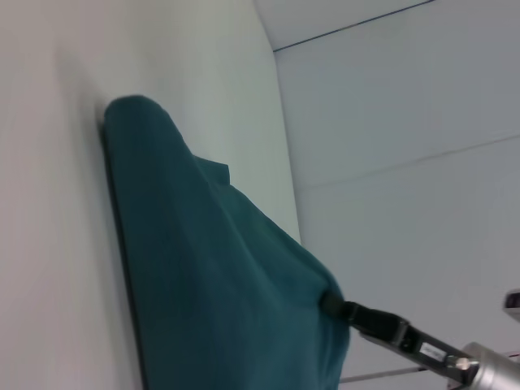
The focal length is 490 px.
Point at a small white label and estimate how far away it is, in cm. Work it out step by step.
Pixel: (428, 349)
Edge pixels: (421, 346), (444, 358)
Span in pixels = √((444 − 421)² + (358 − 346)²) = 26 px
Real span ≈ 2.1 cm
Distance from the camera = focal length × real span ÷ span in pixels = 490 × 2.1 ÷ 26 = 39.6 cm
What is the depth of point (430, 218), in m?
0.874
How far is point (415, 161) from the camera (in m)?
0.928
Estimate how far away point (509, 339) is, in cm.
75.2
